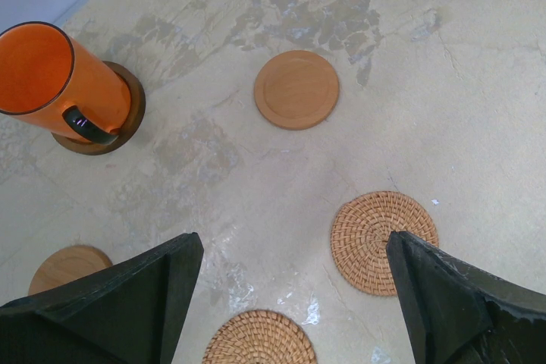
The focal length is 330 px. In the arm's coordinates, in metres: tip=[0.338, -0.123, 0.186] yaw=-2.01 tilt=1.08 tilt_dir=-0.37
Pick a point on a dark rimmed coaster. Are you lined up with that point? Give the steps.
Dark rimmed coaster: at (137, 105)
Spot straight below the gripper: (326, 254)
Offset right in the image ≈ -0.203 m
Offset up in the image ≈ 0.158 m
Image right, in the arm's axes = (cos(yaw), sin(yaw)) = (cos(-2.01), sin(-2.01)) = (-0.425, -0.905)
Image up, in the arm's axes = (-sin(yaw), cos(yaw)) = (0.905, -0.425)
Move = offset right × image right + offset up × image up = -0.203 × (-0.425, -0.905) + 0.158 × (0.905, -0.425) = (0.229, 0.117) m
Goal = tip + move = (0.338, -0.123) + (0.229, 0.117) = (0.567, -0.006) m
Length of the move = √(0.229² + 0.117²) = 0.257 m
Lined up (within 0.02 m)? 0.257 ≥ 0.02, so no
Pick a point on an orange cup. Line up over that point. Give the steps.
Orange cup: at (47, 76)
Spot straight below the gripper: (326, 254)
Offset right in the image ≈ -0.272 m
Offset up in the image ≈ 0.170 m
Image right, in the arm's axes = (cos(yaw), sin(yaw)) = (cos(-2.01), sin(-2.01)) = (-0.425, -0.905)
Image up, in the arm's axes = (-sin(yaw), cos(yaw)) = (0.905, -0.425)
Move = offset right × image right + offset up × image up = -0.272 × (-0.425, -0.905) + 0.170 × (0.905, -0.425) = (0.269, 0.174) m
Goal = tip + move = (0.338, -0.123) + (0.269, 0.174) = (0.607, 0.051) m
Length of the move = √(0.269² + 0.174²) = 0.320 m
Already lined up (within 0.02 m)? 0.320 ≥ 0.02, so no
